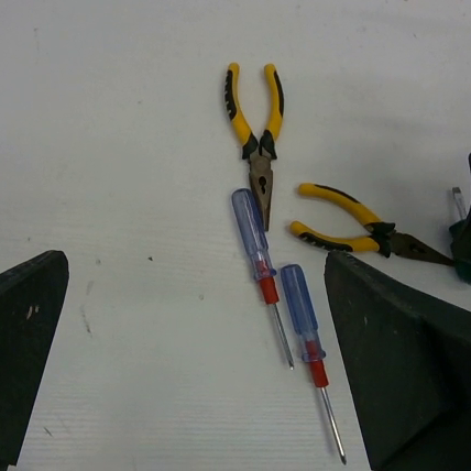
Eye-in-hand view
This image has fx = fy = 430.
Prompt: I'd like the distance from the camera to the green screwdriver @ 469,275. Give it in metres. Leave out the unit.
Response: 0.383

Prompt: How much reach is still needed along the approach axis to get level with the pliers @ 259,152? Give it in metres. Leave out the unit.
Response: 0.210

Prompt: How far apart sideways are the gripper tips and the pliers @ 259,152, and in what direction? Give it in metres. Leave out the unit. Use signs: + is right.
Response: +0.049

